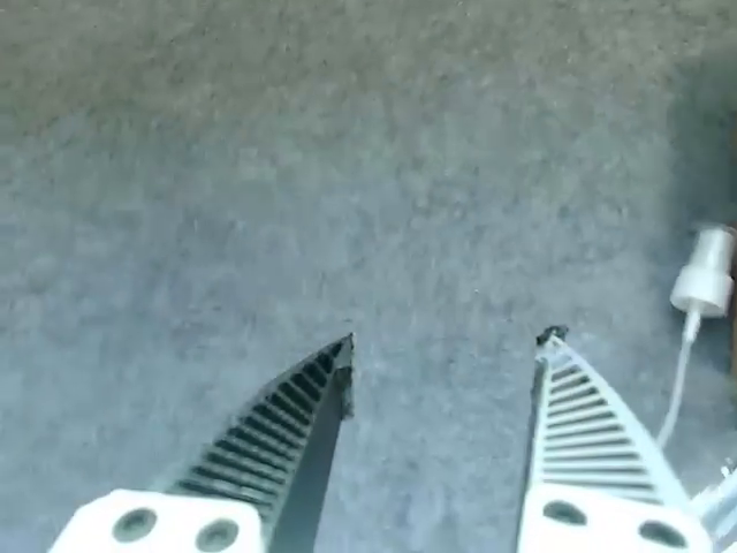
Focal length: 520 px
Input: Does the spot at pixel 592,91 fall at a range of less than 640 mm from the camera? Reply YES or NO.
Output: YES
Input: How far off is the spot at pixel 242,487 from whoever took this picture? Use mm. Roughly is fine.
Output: 85
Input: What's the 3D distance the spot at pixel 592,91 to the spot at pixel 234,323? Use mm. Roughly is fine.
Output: 240
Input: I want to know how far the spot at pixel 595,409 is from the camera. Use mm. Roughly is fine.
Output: 97
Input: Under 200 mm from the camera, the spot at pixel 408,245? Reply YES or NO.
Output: NO
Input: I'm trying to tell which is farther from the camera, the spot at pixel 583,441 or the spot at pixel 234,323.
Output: spot at pixel 234,323
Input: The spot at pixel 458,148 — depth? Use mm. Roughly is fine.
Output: 297
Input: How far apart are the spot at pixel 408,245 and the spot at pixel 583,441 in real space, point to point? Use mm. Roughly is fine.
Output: 208
